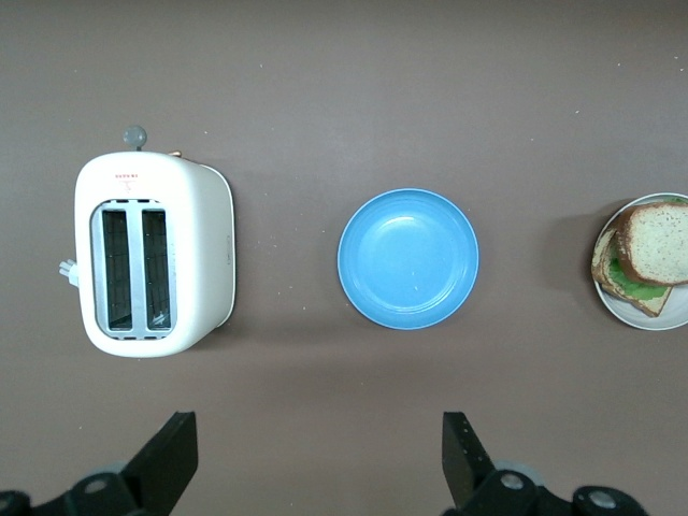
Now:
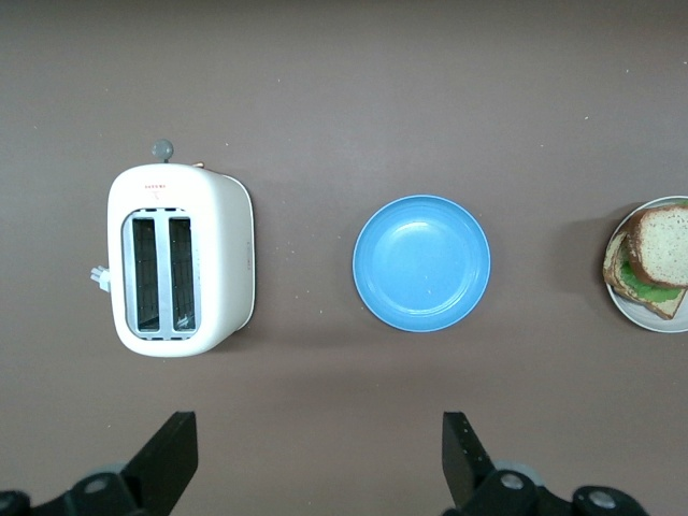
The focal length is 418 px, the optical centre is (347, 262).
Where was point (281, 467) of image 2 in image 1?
[262, 468]
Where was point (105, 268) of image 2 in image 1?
[74, 262]
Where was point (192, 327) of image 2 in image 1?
[168, 325]
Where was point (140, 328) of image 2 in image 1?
[111, 327]
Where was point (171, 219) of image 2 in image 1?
[144, 211]
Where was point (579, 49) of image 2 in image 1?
[572, 41]
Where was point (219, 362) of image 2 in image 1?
[198, 361]
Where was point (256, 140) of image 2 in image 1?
[237, 128]
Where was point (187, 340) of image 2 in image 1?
[162, 339]
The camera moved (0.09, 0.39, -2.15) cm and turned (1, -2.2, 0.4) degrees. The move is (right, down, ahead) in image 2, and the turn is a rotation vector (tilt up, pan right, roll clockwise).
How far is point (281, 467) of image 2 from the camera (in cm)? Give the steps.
In image 1: (262, 468)
Lens distortion: small
Corrected for the turn = (262, 468) rotated by (-1, 2.2, -0.4) degrees = (279, 476)
Shift in y = 476 - 467 = 9 px, too small to triangulate
Estimated depth ≈ 65.9 cm
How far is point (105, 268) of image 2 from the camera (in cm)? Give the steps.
In image 1: (74, 262)
Lens distortion: small
Corrected for the turn = (74, 262) rotated by (-1, 2.2, -0.4) degrees = (96, 271)
Shift in x = 96 - 105 = -9 px, too small to triangulate
Estimated depth ≈ 63.3 cm
